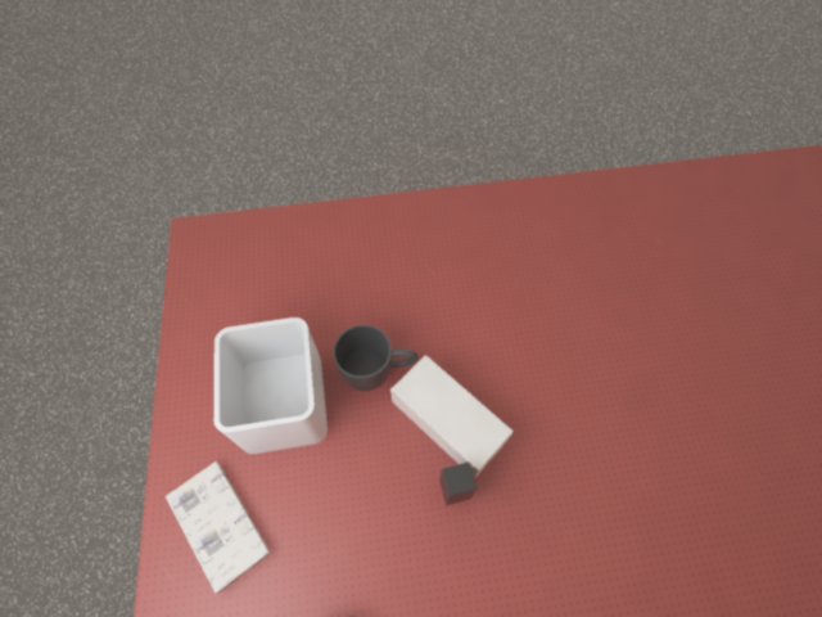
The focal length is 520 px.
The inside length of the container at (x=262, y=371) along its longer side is 127 millimeters.
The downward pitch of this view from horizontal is 62 deg.
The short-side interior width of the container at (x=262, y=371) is 107 millimeters.
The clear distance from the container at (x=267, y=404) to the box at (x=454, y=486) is 165 millimeters.
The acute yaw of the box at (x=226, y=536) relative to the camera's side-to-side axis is 52 deg.
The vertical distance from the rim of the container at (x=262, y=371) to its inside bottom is 105 millimeters.
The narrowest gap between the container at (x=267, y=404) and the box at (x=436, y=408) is 95 millimeters.
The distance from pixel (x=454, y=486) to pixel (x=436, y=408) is 108 millimeters.
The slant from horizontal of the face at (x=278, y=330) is 89 deg.
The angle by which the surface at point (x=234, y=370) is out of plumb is 0 deg.
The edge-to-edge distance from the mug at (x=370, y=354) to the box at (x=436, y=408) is 8 millimeters.
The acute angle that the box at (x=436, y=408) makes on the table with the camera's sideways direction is 44 deg.
